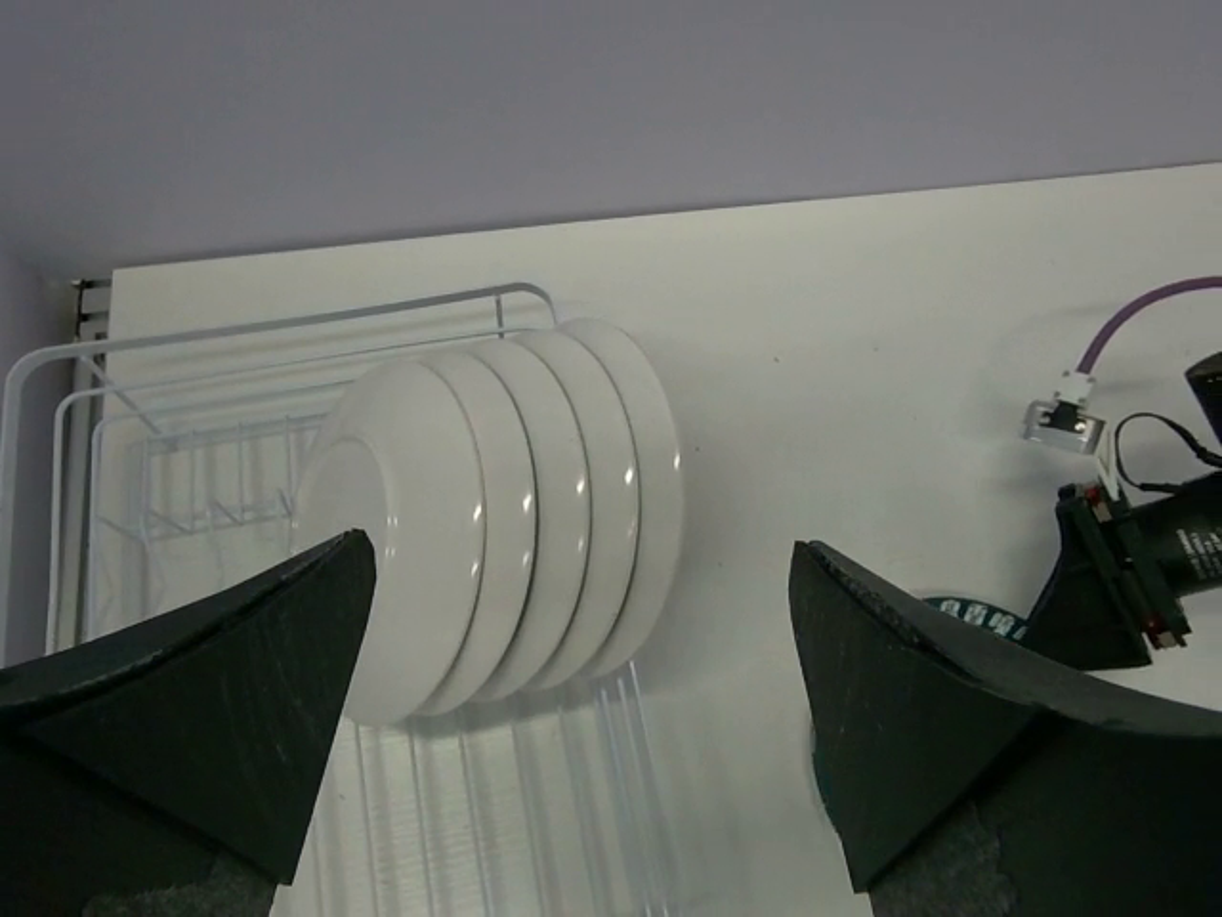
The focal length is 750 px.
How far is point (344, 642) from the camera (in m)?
0.135
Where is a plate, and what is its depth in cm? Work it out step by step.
Pixel: (392, 467)
Opposite edges: (388, 363), (388, 723)
Span in pixels = 723 - 363 = 360 px
True span: about 18.8 cm
Distance = focal length * true span / span in pixels = 750 * 18.8 / 360 = 39.2 cm
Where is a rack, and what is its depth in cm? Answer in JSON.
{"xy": [516, 803], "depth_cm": 45.4}
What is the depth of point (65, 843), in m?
0.068
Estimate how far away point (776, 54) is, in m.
0.492
